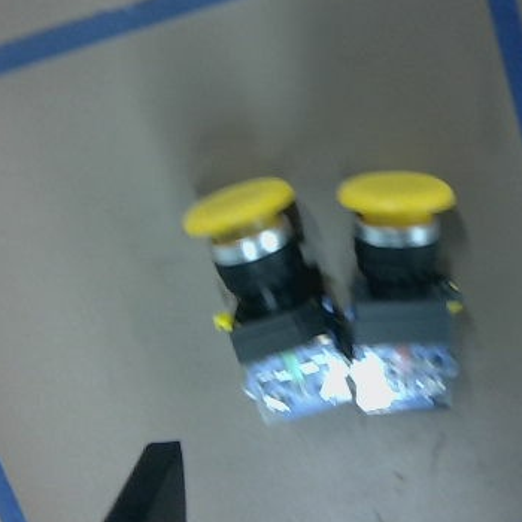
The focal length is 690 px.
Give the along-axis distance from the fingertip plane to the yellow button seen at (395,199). 2.9 inches.
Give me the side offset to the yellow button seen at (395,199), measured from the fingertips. 0.3 inches right.
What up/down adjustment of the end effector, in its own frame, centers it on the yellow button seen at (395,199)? 2.0 inches up.
